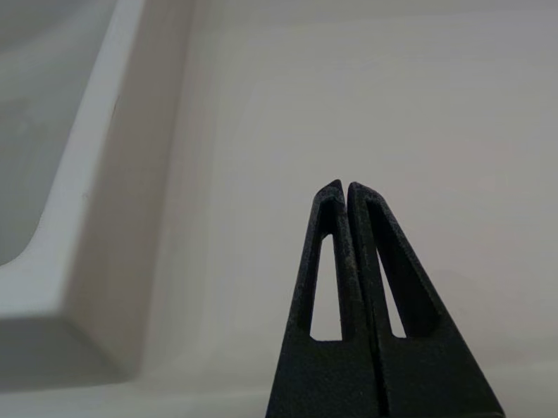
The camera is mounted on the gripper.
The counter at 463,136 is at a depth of 0.257 metres.
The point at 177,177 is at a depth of 0.268 metres.
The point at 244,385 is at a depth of 0.194 metres.
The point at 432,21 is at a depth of 0.323 metres.
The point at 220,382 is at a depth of 0.196 metres.
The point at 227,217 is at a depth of 0.247 metres.
